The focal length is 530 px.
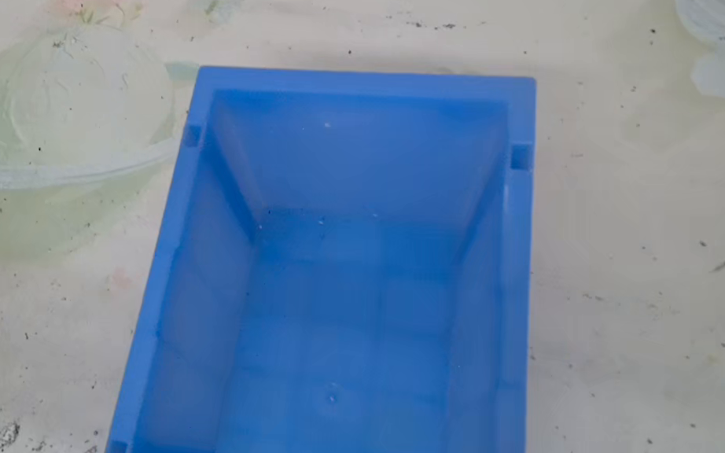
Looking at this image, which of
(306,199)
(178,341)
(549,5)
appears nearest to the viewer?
(178,341)

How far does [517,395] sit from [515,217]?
0.211ft

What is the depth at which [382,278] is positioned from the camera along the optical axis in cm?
32.6

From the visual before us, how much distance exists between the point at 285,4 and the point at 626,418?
33.8 cm

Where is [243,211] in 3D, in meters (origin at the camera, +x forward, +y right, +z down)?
(0.306, -0.072, -0.007)

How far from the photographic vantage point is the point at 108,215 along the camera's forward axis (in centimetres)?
34.8

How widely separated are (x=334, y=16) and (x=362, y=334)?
223 mm

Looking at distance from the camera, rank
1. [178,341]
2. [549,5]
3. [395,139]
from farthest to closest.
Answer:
[549,5], [395,139], [178,341]

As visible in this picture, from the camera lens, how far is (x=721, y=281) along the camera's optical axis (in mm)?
323

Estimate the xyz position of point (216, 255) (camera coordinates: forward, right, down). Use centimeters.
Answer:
(26.7, -7.8, 1.5)

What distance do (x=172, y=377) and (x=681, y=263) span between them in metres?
0.282

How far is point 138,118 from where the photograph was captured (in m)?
0.377

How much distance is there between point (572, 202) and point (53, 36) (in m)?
0.405

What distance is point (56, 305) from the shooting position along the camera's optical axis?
325 mm

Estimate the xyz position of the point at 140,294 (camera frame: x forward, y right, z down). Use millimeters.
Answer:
(326, -147, 42)

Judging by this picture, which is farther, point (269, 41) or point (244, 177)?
point (269, 41)

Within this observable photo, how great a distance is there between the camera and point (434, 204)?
31.7 cm

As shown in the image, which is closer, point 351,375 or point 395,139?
point 395,139

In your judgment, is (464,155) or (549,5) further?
(549,5)

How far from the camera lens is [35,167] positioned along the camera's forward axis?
366 mm

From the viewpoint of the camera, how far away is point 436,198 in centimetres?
31.2

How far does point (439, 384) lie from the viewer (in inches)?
11.88

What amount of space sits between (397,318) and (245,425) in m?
0.107
